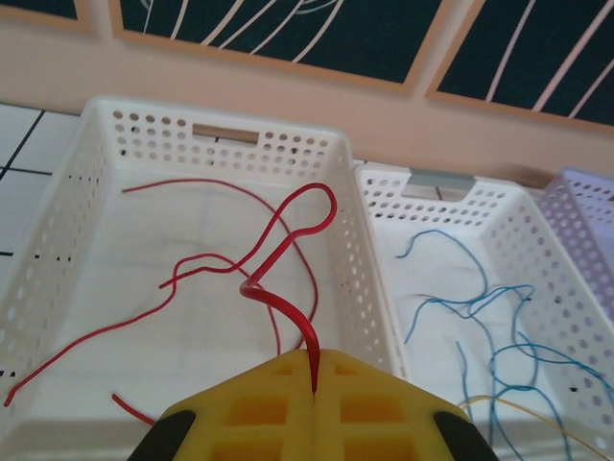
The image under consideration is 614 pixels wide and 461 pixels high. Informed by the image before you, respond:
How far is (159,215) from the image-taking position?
0.382 meters

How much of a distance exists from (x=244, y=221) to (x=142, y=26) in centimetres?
22.0

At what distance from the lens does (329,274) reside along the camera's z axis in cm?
38.4

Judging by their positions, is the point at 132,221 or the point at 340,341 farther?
the point at 132,221

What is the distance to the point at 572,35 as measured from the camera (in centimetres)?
41.0

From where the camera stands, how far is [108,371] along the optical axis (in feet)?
0.933

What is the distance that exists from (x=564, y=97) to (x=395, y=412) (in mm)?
544

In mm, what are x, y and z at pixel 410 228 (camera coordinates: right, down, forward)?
(123, -5, 443)

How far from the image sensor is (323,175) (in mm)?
437

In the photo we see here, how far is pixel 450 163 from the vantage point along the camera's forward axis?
54.3cm

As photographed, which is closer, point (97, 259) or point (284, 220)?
point (97, 259)

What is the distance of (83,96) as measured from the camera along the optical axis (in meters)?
0.429

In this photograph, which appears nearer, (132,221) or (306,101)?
(132,221)

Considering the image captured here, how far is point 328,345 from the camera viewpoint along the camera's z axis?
33.7cm

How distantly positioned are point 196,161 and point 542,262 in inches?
14.95

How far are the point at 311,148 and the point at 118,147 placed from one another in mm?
202

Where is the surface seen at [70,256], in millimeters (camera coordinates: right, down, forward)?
(-197, 20, 315)
